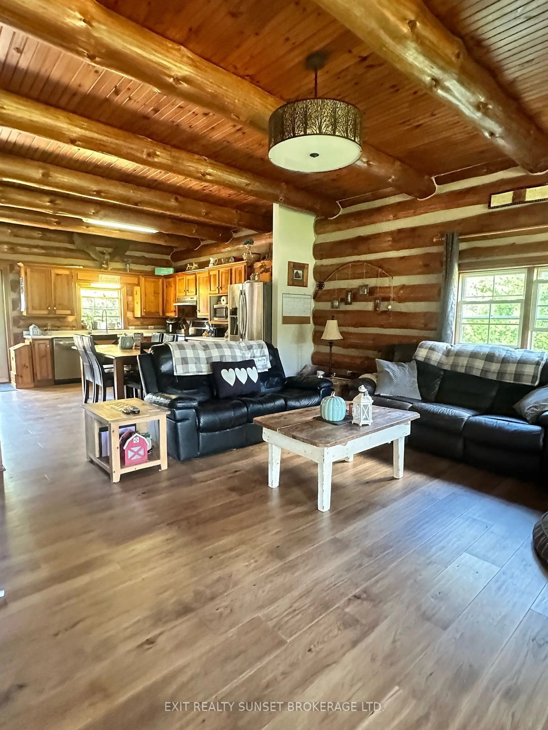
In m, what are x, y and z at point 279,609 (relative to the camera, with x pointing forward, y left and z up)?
(1.79, -0.02, -1.10)

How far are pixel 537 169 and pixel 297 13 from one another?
9.43ft

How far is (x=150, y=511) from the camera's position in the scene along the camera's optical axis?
266cm

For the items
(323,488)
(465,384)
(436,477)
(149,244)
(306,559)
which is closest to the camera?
(306,559)

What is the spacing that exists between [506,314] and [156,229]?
529 centimetres

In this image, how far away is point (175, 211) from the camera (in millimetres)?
5617

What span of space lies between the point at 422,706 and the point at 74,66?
12.8ft

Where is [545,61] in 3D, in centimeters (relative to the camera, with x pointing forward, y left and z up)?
(252, -172, 192)

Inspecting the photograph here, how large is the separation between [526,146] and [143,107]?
3188 millimetres

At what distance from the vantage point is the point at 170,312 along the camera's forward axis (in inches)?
356

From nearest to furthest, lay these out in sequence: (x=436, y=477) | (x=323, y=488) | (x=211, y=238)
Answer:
(x=323, y=488), (x=436, y=477), (x=211, y=238)

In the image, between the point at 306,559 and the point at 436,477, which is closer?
the point at 306,559

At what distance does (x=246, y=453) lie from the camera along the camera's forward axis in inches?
150

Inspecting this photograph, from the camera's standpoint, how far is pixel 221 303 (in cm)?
732

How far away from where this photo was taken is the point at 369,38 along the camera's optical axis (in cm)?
211

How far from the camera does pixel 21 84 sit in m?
2.95

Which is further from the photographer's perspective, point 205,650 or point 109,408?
point 109,408

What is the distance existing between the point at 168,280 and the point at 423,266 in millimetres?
5919

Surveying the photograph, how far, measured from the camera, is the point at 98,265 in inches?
323

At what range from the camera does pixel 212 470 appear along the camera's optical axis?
11.0ft

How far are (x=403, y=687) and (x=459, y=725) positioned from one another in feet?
0.62

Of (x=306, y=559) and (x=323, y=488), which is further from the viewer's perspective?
(x=323, y=488)

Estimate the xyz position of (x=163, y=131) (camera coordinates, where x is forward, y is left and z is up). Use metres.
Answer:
(3.66, 1.02, 2.14)
